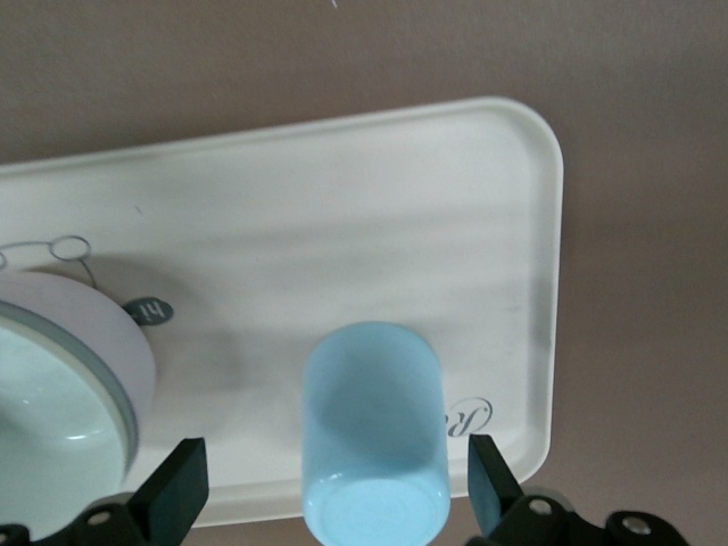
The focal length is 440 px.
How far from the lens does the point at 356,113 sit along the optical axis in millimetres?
185

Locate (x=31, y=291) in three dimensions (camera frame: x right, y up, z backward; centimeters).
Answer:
(-14.0, -0.6, -18.2)

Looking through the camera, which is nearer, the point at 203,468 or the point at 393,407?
the point at 203,468

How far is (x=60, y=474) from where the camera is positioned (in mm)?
217

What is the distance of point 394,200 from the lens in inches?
7.80

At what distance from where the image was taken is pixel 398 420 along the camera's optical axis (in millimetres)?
170

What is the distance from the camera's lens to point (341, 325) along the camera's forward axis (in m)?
0.23

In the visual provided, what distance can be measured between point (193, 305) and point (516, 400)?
7.12 inches

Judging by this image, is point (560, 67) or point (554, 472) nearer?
point (560, 67)

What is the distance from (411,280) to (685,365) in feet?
0.54

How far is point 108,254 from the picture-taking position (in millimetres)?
205

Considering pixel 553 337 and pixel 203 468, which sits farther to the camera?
pixel 553 337

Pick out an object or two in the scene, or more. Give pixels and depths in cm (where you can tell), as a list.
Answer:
- white round dish [57,375]
- tray [341,217]: 20.1 cm
- blue cup [375,431]: 16.4 cm

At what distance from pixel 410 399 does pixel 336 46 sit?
0.14 metres

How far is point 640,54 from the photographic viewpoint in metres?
0.18

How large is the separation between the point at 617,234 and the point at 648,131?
0.05 metres

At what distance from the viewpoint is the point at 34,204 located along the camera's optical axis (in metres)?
0.20

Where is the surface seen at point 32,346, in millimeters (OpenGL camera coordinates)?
(-120, -24, -156)
